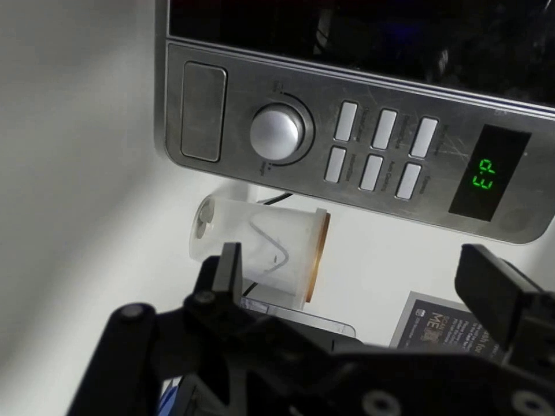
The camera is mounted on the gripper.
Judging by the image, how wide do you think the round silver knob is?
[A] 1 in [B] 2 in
[A]
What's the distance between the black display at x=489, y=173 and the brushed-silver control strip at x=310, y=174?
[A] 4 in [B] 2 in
[A]
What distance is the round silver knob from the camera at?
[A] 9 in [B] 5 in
[A]
